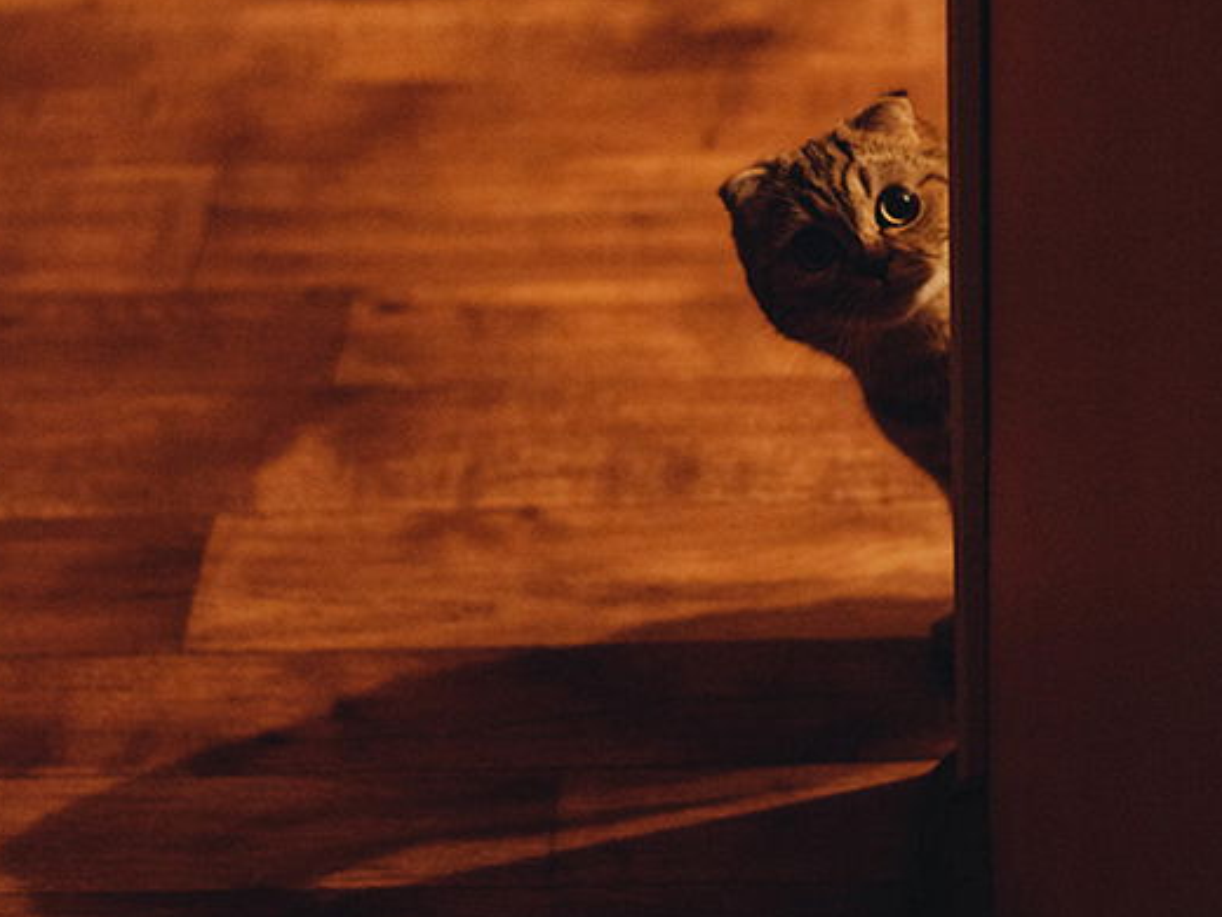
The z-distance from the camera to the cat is 4.0ft.
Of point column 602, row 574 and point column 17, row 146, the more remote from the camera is point column 17, row 146.
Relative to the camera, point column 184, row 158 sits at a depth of 5.3ft.
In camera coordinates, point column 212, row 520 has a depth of 4.8ft.
